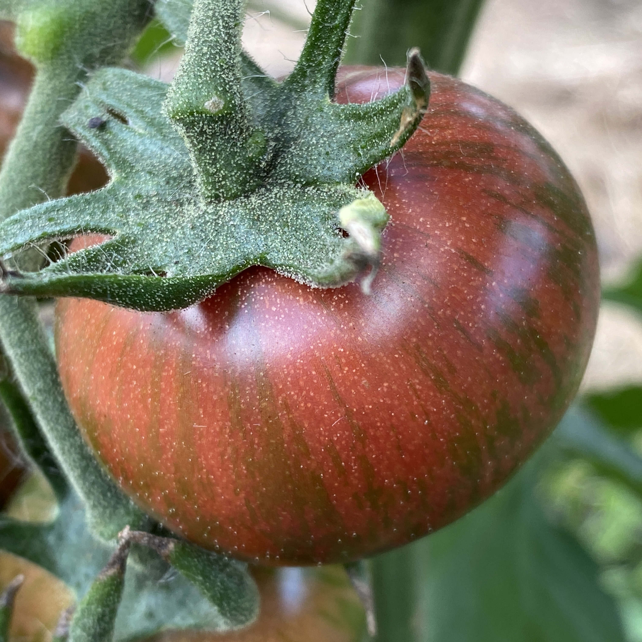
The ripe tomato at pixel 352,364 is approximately 0.048m in width.
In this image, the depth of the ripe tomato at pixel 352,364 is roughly 0.092m.
